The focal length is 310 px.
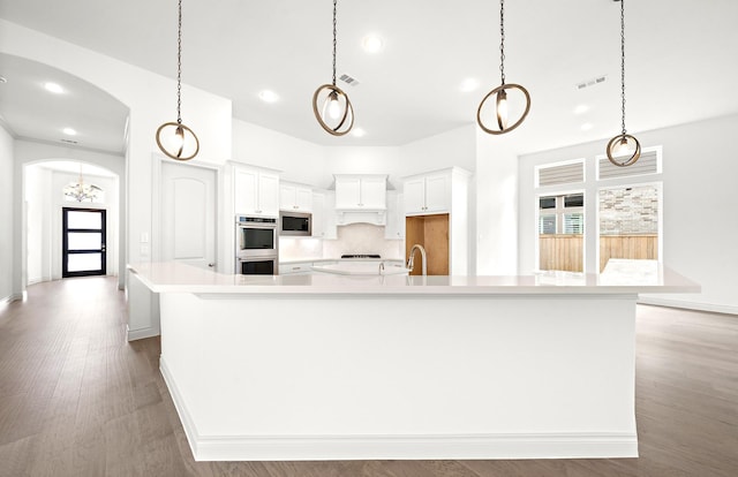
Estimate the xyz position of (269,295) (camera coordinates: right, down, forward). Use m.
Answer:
(-0.55, 0.31, 1.68)

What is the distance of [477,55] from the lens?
137 inches

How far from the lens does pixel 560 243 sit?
6.73 meters

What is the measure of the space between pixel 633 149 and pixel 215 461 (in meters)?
4.53

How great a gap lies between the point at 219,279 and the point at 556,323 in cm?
189

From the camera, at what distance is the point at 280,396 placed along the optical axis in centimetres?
171

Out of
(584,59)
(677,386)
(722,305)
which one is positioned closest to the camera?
(677,386)

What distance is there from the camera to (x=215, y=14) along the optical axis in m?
2.86

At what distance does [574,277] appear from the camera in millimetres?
1810

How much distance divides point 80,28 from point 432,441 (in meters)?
4.76

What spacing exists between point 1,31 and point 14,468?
3838mm

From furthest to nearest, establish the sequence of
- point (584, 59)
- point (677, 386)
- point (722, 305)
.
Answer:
point (722, 305), point (584, 59), point (677, 386)

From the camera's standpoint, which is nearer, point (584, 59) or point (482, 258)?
point (584, 59)

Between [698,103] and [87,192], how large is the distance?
1345cm

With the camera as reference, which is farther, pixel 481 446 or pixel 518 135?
pixel 518 135

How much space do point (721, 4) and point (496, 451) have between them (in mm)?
4106

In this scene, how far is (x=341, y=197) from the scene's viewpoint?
6.12 m

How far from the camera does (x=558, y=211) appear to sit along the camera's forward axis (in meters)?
6.73

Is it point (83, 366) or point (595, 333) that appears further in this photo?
point (83, 366)

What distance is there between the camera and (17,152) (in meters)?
5.84

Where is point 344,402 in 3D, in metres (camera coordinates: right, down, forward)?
(-0.14, 0.92, 1.71)

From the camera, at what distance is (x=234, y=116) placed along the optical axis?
5137mm

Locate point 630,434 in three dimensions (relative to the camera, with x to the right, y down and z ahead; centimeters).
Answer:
(148, 111, 173)
